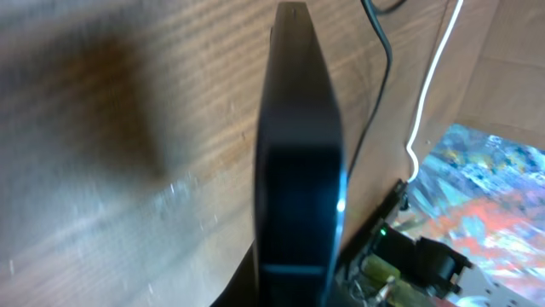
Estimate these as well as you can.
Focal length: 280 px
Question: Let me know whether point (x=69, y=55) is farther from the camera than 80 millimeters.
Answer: Yes.

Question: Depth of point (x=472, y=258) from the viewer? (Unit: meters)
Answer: Roughly 1.09 meters.

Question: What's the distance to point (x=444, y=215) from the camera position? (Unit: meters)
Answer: Roughly 1.08 meters.

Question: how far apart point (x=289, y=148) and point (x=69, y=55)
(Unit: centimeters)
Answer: Roughly 11 centimeters.

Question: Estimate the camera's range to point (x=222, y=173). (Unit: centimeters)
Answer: Roughly 20 centimeters.

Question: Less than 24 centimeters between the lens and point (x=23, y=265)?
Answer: Yes.

